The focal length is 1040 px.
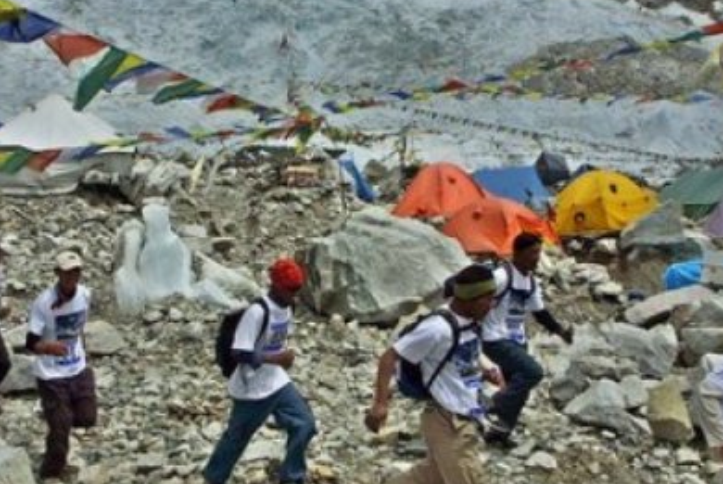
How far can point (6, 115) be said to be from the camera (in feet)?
111

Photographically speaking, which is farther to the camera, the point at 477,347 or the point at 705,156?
the point at 705,156

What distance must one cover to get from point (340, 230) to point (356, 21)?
34.6 metres

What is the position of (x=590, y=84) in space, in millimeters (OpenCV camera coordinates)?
(8372, -5764, 38036)

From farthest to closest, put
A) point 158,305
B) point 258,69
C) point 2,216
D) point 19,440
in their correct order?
1. point 258,69
2. point 2,216
3. point 158,305
4. point 19,440

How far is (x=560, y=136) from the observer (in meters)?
34.2

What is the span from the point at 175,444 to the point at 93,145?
357cm

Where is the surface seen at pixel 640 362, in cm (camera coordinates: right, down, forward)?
(213, 92, 795)

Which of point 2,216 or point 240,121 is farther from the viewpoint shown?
point 240,121

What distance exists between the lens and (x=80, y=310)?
18.3ft

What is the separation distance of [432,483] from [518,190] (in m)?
14.2

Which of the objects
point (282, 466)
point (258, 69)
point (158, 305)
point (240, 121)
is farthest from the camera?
point (258, 69)

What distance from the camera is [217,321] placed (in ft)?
29.2

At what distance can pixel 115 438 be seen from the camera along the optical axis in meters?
6.44

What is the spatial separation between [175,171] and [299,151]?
1.80 metres

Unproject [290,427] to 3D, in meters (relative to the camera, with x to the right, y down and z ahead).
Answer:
(-0.36, 0.92, 5.16)

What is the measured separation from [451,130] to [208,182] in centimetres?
1987

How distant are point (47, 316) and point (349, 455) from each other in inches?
76.0

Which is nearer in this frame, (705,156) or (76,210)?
(76,210)

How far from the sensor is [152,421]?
675 cm

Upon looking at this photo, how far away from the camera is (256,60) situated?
4098 cm

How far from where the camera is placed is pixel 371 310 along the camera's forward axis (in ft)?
30.2

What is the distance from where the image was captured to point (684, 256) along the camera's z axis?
12.5 meters
